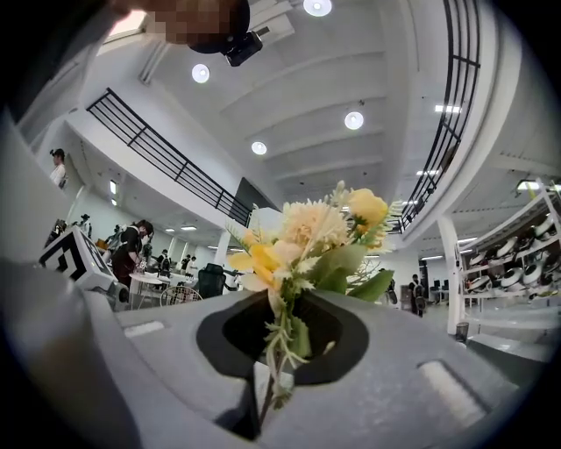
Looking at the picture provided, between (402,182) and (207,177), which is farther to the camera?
(402,182)

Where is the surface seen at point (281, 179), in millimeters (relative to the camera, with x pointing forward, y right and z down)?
(7032, -124, -2233)

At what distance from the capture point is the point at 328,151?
5130 millimetres

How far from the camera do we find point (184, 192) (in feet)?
9.558

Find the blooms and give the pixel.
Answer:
(308, 231)

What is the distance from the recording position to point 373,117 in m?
3.397

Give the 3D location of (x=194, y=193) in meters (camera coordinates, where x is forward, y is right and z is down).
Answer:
(3.320, -2.565, -0.768)

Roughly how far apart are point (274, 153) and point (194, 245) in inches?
259.71

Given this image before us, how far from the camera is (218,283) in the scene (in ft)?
6.749

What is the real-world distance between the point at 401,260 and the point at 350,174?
14.809 ft

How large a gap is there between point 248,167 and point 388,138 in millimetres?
5788

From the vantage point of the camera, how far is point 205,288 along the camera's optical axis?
6.172ft

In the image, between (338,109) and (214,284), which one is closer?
(214,284)

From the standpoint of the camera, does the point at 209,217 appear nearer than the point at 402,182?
Yes

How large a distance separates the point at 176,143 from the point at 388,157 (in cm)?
751.9

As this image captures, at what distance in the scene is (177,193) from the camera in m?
2.756

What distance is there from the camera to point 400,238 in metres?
3.902

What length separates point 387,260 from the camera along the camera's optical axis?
450.4 centimetres
